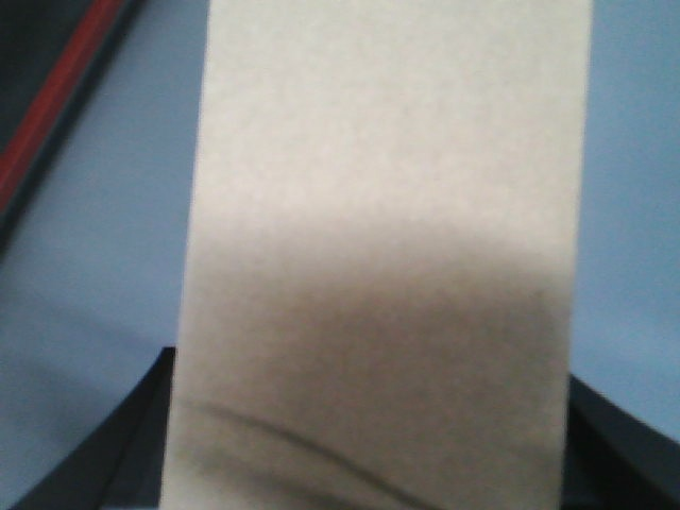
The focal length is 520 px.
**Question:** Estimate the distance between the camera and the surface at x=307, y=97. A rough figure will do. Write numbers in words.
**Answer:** eight centimetres

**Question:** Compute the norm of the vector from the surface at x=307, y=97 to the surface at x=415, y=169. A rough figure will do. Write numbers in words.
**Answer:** two centimetres

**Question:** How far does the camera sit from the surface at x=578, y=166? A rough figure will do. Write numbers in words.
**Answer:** eight centimetres

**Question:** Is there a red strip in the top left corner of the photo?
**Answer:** Yes, a red strip runs diagonally across the top left corner.

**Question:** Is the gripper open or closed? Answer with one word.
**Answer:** Open

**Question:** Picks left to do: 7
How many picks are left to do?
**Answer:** There are 7 picks left to do.

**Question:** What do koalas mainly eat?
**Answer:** Koalas mainly eat eucalyptus leaves.

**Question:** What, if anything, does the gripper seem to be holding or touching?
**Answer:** It seems to have a plain beige object with straight sides between its fingers.

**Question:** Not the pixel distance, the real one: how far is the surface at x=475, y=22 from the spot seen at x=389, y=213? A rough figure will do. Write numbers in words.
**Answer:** three centimetres

